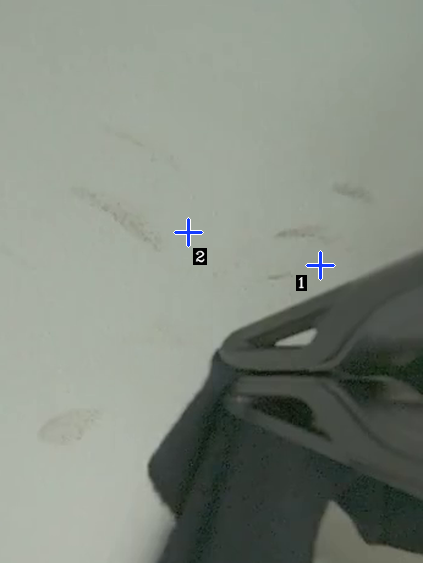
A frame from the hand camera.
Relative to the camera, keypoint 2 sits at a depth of one hundred seventy-seven millimetres.
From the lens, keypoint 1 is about one hundred ninety-three millimetres away.
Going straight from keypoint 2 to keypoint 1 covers forty-four millimetres.
